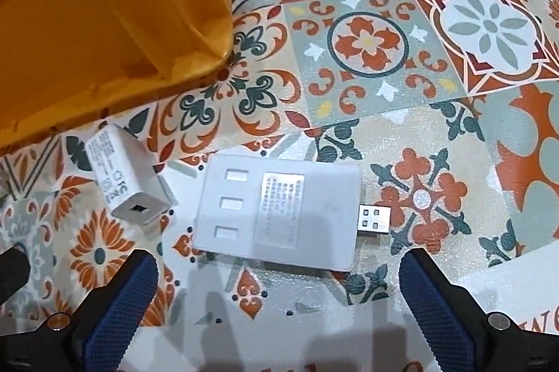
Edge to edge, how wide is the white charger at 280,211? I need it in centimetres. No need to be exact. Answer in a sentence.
That'd be about 5 centimeters.
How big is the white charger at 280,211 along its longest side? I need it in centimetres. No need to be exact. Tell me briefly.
Probably 9 centimeters.
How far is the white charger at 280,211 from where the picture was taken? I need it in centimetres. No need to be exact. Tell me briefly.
Roughly 15 centimeters from the viewpoint.
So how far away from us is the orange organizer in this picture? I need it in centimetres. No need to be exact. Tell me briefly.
13 centimeters or so.
